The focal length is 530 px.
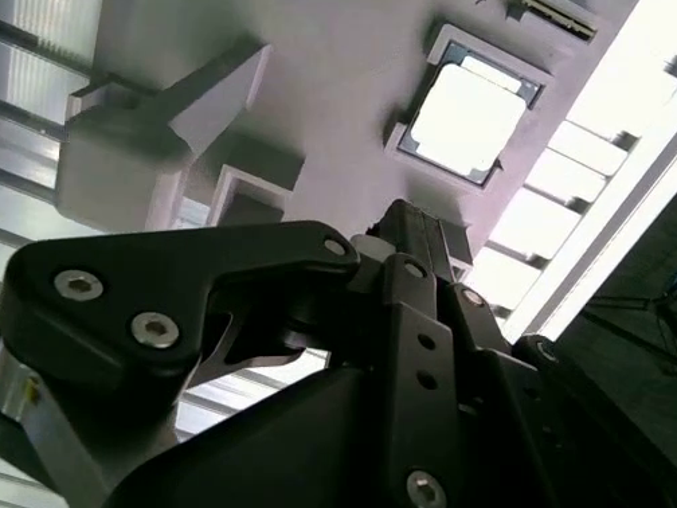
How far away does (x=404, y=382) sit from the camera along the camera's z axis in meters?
0.082

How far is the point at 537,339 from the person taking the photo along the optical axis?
126 mm

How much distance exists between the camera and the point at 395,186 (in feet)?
0.921

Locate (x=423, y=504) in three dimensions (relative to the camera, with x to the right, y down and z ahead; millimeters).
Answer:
(10, 30, 63)

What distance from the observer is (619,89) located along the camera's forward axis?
0.821 ft

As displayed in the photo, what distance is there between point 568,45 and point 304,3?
0.380 feet

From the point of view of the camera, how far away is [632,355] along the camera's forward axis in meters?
1.338

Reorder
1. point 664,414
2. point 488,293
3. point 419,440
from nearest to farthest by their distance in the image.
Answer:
point 419,440 < point 488,293 < point 664,414

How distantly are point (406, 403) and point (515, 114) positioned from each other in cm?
19.7

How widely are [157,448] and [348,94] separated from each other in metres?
0.214

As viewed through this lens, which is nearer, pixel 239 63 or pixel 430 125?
pixel 239 63

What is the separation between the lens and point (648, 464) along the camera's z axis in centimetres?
9.2

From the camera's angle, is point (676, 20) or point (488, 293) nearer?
point (676, 20)

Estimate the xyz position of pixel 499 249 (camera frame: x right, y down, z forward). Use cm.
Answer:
(9.2, -0.3, 30.1)

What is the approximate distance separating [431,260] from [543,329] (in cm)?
21.6

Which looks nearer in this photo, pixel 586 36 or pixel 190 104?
pixel 190 104

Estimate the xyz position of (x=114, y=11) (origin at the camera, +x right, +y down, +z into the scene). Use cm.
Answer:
(-10.2, -11.1, 25.0)

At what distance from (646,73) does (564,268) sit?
111mm

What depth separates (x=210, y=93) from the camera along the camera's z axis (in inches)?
7.13

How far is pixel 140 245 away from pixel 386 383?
4.8 cm

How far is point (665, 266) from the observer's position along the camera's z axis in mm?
1207

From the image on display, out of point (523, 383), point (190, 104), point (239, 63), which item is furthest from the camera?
point (239, 63)

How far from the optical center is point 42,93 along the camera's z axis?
27.8 centimetres
